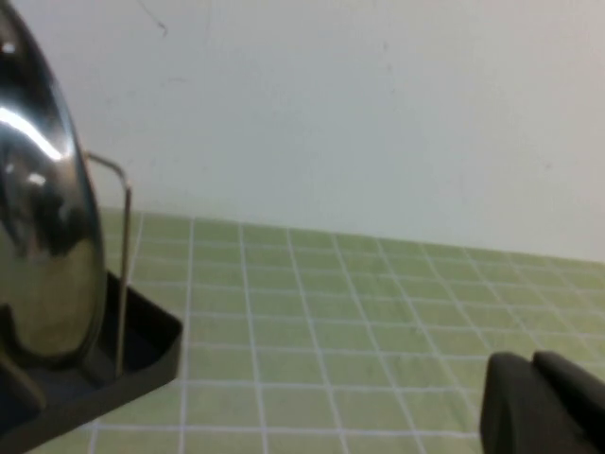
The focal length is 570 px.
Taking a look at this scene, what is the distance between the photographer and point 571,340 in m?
0.563

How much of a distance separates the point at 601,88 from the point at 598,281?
0.231m

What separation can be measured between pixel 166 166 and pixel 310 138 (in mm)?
153

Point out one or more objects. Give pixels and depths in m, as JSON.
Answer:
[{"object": "rack", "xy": [143, 350], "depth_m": 0.428}, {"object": "lid", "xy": [42, 237], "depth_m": 0.273}]

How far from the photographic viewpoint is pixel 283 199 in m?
0.639

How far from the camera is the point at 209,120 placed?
1.895 ft

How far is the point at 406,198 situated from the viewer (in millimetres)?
659

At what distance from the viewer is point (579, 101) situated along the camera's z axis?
0.620 metres

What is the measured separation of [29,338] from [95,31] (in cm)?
32.5

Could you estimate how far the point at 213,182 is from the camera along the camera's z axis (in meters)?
0.617

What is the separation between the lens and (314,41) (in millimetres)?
554

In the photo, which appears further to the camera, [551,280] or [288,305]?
[551,280]

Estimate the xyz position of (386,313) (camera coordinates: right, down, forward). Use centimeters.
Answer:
(8.1, 7.0, 54.0)

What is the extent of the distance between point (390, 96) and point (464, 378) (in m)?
0.292

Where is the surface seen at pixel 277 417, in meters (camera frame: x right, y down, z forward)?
(-0.016, 0.121, 0.392)

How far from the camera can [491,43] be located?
0.580m

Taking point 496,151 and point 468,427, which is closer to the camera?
point 468,427

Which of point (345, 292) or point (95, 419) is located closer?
point (95, 419)
